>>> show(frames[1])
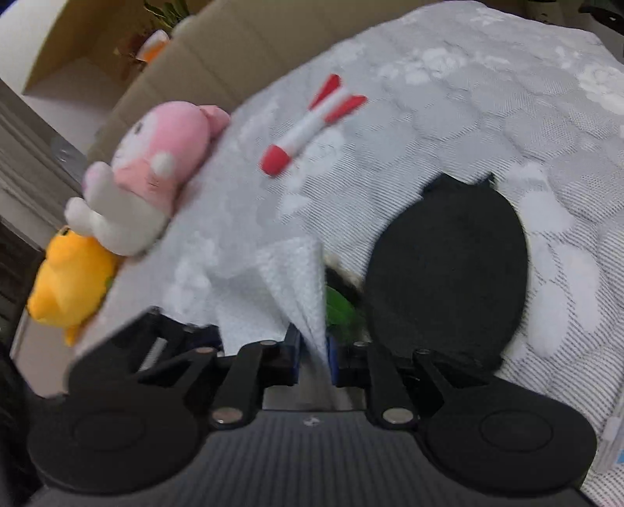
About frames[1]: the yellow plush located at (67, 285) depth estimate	52.3 cm.
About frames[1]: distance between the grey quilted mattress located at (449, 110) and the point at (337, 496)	33.2 cm.
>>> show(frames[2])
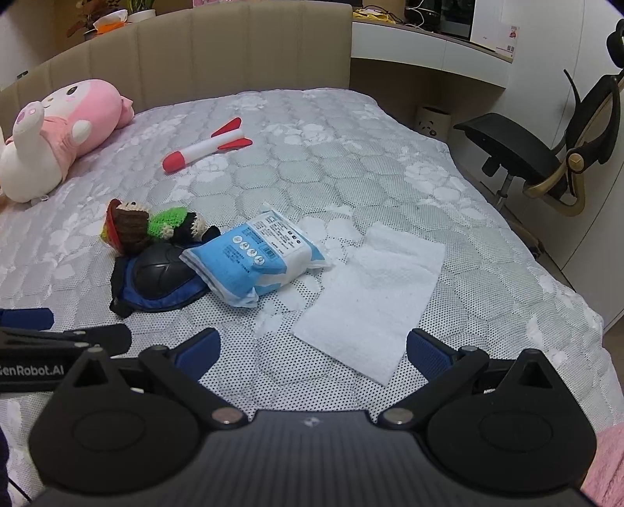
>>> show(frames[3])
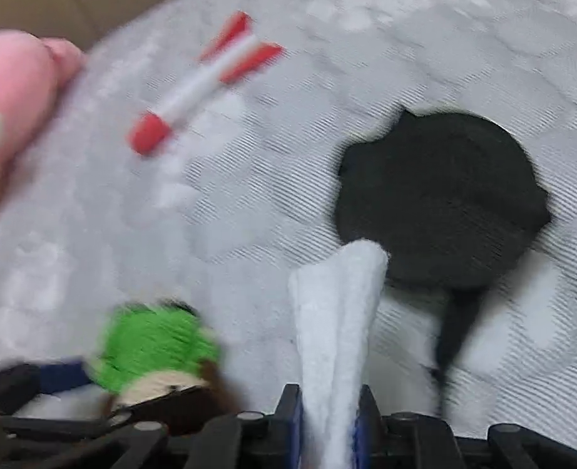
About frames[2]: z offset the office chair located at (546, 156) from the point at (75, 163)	22.9 cm.
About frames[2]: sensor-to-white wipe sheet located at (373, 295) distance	28.5 cm.
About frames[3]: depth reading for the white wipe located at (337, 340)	13.6 cm.
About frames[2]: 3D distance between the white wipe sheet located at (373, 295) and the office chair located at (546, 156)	99.0 cm.
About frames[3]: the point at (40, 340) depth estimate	35.4 cm.
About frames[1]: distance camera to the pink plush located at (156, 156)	47.1 cm.
